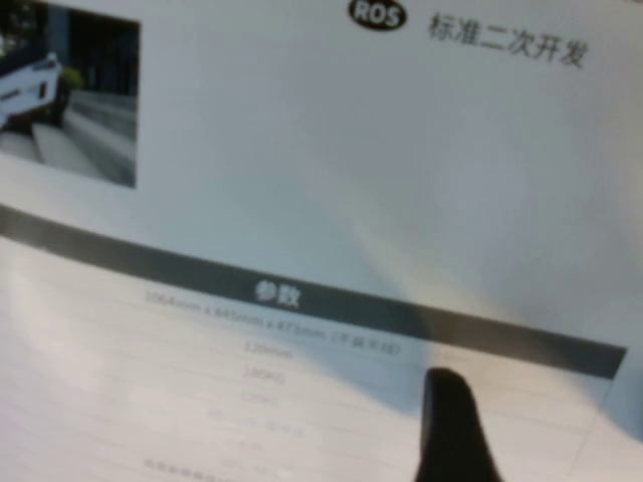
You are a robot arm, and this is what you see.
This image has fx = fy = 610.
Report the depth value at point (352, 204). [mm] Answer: 112 mm.
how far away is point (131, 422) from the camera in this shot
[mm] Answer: 145 mm.
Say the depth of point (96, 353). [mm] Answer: 139 mm.
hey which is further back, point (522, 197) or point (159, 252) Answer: Point (159, 252).
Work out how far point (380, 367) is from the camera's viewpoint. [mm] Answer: 124 mm.
